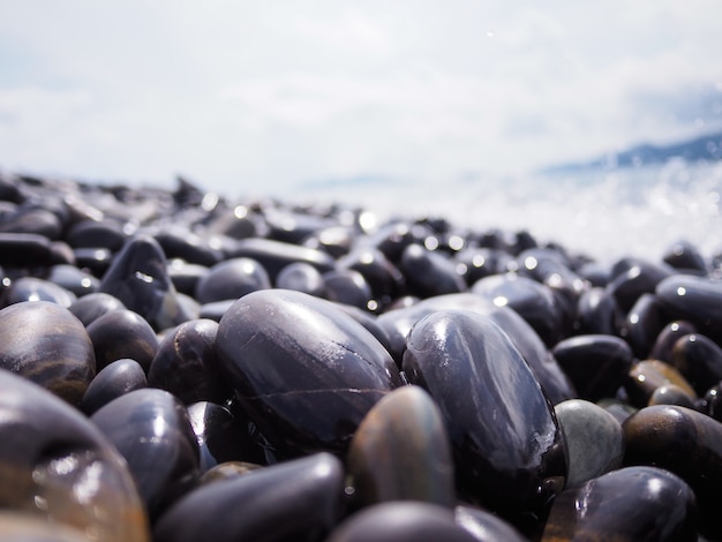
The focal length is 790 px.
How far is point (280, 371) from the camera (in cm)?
28.3
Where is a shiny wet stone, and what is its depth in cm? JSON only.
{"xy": [489, 409], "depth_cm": 28.3}
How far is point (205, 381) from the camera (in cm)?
31.3
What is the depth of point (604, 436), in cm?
31.9
